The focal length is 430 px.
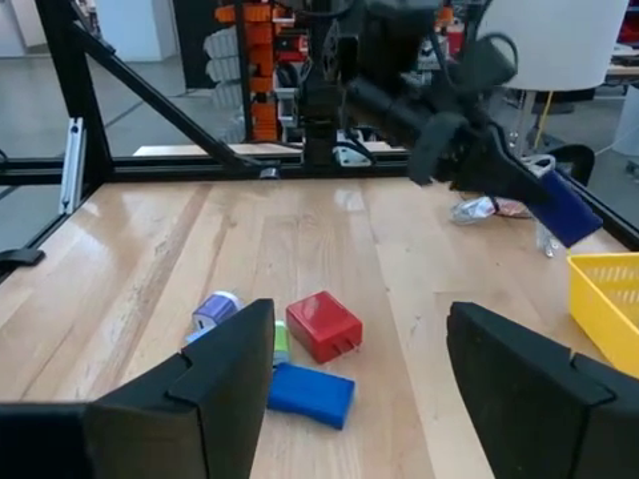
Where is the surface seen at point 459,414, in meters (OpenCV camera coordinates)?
(0.105, 0.130, 0.319)

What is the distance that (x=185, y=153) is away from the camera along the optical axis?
77.7 centimetres

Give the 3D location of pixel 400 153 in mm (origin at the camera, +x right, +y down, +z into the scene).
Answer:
(139, -148, 744)

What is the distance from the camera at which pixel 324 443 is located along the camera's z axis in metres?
0.300

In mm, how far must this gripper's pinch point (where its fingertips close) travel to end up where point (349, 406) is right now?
230

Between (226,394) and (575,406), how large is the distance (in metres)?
0.051

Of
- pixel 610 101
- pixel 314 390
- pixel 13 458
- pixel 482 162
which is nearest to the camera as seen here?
pixel 13 458

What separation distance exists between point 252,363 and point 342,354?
0.301 m

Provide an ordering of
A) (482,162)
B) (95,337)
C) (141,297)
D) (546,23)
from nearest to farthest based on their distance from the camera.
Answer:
(482,162), (95,337), (141,297), (546,23)

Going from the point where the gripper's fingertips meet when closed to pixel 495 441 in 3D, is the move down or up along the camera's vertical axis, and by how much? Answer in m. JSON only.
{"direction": "down", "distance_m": 0.020}

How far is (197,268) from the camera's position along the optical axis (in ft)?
1.601

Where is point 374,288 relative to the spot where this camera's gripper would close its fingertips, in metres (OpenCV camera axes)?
(0.048, 0.032, 0.344)

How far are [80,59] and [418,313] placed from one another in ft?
1.898

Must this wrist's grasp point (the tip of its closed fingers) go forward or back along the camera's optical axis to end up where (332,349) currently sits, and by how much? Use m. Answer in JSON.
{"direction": "forward", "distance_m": 0.254}

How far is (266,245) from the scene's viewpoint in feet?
1.737

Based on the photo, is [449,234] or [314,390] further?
[449,234]

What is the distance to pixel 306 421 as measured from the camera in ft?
1.035

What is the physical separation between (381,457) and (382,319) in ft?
0.459

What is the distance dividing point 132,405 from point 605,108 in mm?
4621

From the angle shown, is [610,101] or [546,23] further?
[610,101]

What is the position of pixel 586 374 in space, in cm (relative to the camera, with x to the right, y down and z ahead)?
(4.1, 2.1, 6.6)

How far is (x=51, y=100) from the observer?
3819mm

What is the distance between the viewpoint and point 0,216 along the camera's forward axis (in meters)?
2.453

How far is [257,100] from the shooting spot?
2580mm

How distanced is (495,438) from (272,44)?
2618mm

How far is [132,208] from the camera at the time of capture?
0.620 metres

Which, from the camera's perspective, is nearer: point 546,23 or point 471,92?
point 471,92
